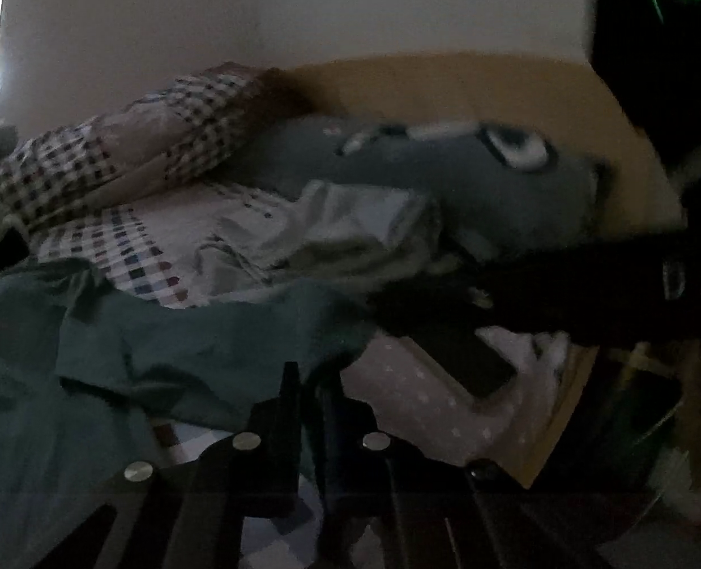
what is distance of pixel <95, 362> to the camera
24 centimetres.
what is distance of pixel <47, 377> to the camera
22 centimetres.
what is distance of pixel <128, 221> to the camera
65 centimetres.
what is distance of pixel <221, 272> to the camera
37 centimetres.
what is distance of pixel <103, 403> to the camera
21 centimetres.
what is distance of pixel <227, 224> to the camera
47 centimetres.
